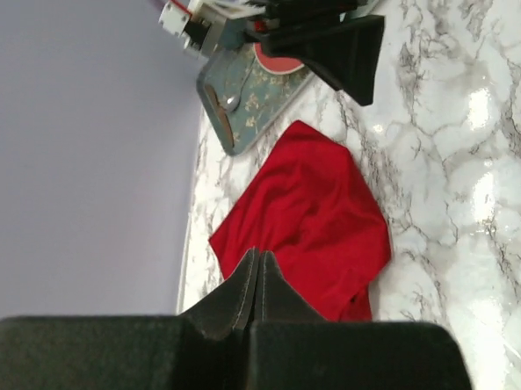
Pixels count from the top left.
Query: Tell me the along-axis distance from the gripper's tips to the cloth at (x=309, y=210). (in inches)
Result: 11.4 in.
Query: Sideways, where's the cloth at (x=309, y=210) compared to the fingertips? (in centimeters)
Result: Right 6.3 cm.
